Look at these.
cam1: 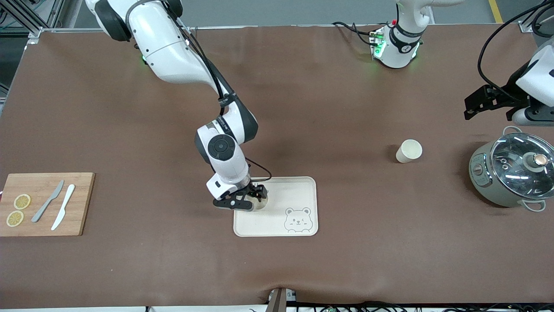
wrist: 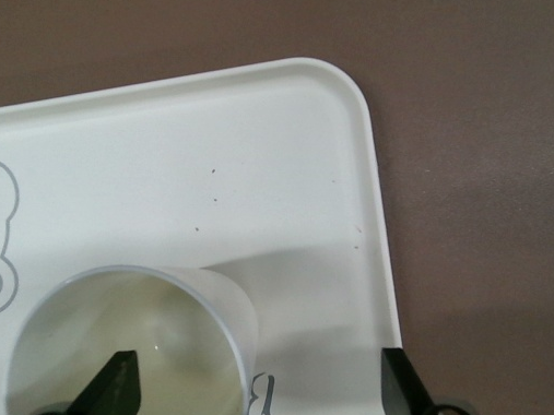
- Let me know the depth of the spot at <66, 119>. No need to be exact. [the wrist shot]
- Roughly 22cm.
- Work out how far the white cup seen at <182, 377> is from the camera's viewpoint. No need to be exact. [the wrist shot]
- Roughly 20cm.
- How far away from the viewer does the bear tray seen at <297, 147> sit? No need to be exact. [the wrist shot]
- Roughly 20cm.
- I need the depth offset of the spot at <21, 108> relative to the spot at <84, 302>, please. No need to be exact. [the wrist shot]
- Roughly 5cm.
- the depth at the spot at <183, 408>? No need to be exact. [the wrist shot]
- Roughly 19cm.
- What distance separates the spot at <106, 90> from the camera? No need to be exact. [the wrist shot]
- Roughly 21cm.
